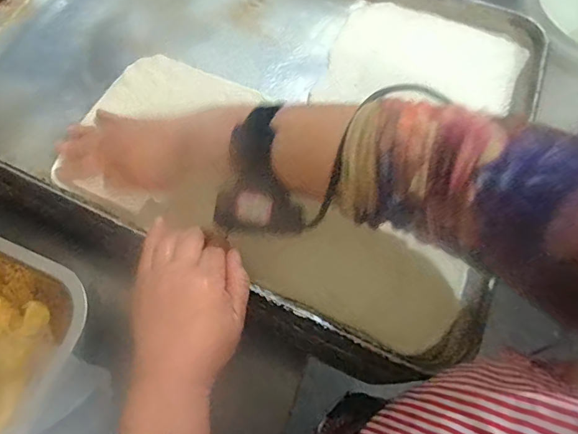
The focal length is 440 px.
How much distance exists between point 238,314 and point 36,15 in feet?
1.435

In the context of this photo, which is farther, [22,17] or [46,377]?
[22,17]

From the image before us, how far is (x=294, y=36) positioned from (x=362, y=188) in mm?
269

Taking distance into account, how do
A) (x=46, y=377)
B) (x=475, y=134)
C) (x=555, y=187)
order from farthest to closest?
(x=46, y=377) → (x=475, y=134) → (x=555, y=187)

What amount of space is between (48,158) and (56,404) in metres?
0.227

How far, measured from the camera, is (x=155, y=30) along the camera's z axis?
0.495m

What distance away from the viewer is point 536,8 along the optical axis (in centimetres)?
92.4

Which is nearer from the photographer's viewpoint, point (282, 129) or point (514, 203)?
point (514, 203)

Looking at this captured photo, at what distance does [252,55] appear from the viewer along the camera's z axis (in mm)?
485

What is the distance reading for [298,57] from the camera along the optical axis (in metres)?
0.485

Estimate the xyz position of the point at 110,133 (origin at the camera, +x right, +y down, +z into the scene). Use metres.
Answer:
(-0.165, -0.078, 0.381)

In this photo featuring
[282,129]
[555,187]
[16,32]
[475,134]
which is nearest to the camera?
[555,187]

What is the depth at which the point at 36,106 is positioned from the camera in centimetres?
43.7

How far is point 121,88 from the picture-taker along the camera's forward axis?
1.486ft

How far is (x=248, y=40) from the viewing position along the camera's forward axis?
494 millimetres

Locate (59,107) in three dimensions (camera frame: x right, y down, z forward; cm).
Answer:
(-25.2, -12.1, 44.2)

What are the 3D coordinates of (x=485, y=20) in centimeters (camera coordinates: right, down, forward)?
(21.5, -22.3, 51.7)

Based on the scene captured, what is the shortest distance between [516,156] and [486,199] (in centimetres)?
2.8

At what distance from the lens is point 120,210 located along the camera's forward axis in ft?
1.316

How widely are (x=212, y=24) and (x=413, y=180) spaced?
337 millimetres

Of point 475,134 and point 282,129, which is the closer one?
point 475,134

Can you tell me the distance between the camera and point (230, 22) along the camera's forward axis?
1.647ft
